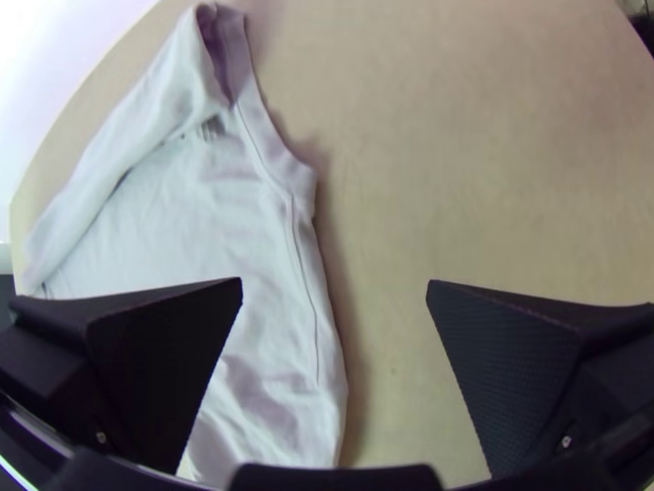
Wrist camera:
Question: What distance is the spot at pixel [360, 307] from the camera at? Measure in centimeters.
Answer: 19.7

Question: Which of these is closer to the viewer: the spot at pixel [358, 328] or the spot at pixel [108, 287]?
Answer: spot at pixel [358, 328]

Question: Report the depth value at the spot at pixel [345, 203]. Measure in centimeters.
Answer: 19.8

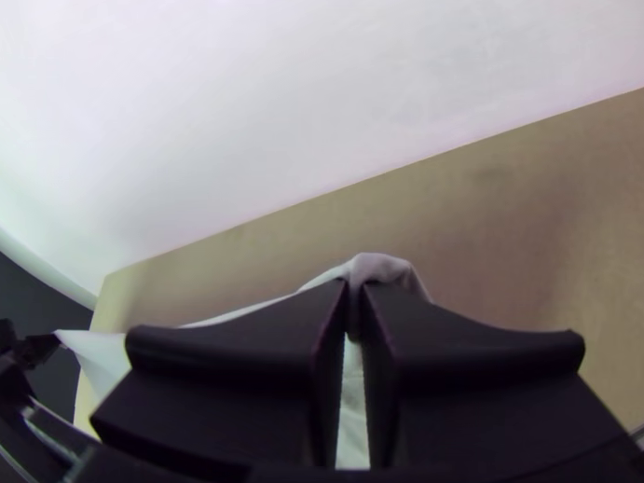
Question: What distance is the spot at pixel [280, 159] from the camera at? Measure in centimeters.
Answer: 33.0

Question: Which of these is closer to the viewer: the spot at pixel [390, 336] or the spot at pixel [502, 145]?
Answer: spot at pixel [390, 336]

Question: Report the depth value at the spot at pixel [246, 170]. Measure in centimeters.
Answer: 35.0

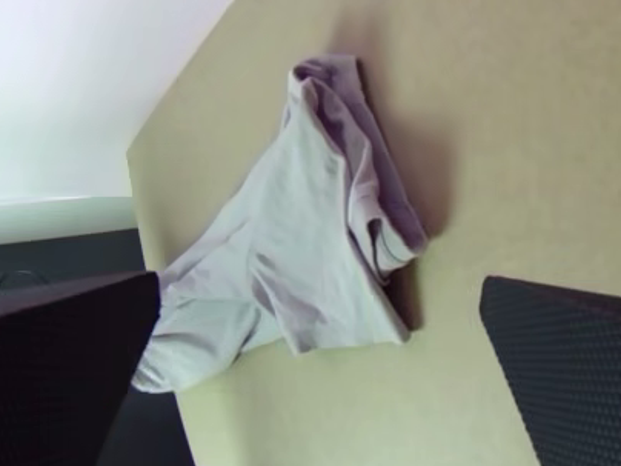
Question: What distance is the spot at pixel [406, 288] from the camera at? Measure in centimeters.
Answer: 36.3

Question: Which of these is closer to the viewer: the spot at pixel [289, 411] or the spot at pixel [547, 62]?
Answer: spot at pixel [547, 62]

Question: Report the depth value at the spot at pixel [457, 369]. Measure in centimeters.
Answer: 33.2

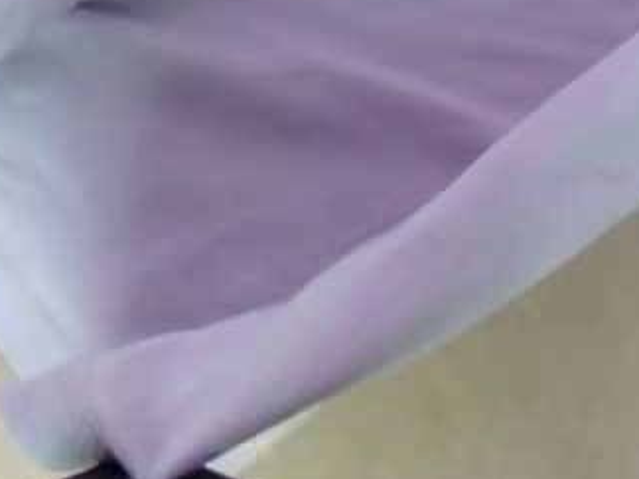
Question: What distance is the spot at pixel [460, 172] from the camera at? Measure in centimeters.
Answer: 23.6

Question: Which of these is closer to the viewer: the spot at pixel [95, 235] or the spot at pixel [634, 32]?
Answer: spot at pixel [95, 235]

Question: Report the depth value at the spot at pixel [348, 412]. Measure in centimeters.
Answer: 21.6

